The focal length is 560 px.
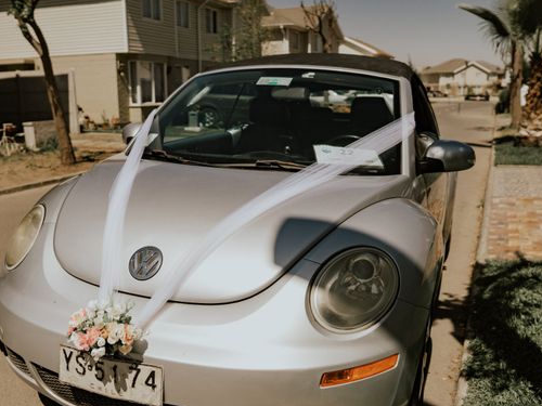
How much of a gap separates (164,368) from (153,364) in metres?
0.05

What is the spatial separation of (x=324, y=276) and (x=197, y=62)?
26.9 m

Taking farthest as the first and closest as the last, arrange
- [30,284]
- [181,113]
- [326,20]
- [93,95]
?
[326,20], [93,95], [181,113], [30,284]

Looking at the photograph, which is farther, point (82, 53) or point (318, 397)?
point (82, 53)

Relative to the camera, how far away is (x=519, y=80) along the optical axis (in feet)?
67.3

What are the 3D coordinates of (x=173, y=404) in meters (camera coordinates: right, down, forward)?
(-0.35, 0.74, 2.01)

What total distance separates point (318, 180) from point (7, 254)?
61.7 inches

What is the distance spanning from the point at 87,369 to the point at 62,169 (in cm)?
997

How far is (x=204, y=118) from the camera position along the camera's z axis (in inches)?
165

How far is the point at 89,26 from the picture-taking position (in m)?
22.6

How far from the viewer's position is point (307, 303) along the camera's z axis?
2065 millimetres

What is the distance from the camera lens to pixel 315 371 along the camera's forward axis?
1.95m

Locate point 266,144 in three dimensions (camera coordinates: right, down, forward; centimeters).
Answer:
(-3, -35, 339)

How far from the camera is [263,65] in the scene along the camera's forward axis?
3868 millimetres

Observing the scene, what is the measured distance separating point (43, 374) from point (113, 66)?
21670mm

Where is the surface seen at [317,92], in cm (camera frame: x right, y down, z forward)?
(30, -72, 368)

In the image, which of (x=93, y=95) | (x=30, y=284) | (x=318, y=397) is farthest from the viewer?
(x=93, y=95)

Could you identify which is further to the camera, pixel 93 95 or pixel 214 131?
pixel 93 95

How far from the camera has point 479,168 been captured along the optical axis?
39.8 feet

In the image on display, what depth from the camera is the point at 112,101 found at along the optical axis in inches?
881

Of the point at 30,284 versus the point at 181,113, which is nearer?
the point at 30,284

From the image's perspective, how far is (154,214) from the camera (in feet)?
8.07

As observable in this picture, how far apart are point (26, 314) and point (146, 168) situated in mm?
1067
